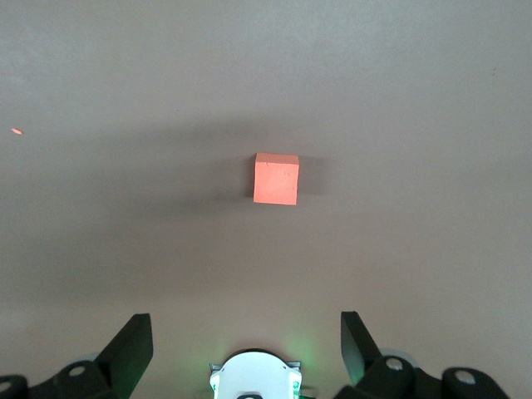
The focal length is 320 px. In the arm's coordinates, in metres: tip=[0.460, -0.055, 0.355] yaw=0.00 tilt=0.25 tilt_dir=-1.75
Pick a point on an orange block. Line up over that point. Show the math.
Orange block: at (276, 169)
Spot straight below the gripper: (267, 165)
Offset right in the picture: about 0.012 m
Offset up in the picture: about -0.006 m
Picture right, in the arm's axes = (cos(yaw), sin(yaw)) = (cos(0.00), sin(0.00)) = (1.000, 0.000)
Picture up, in the arm's axes = (-sin(yaw), cos(yaw)) = (0.000, 1.000)
Move = offset right * picture right + offset up * picture up = 0.012 * (1.000, 0.000) + (-0.006) * (0.000, 1.000) = (0.012, -0.006) m
Goal = tip + move = (0.460, -0.055) + (0.012, -0.006) = (0.472, -0.061) m
Distance to move = sqrt(0.012^2 + (-0.006)^2) = 0.013 m
Lined up already (within 0.02 m)? 0.013 < 0.02, so yes
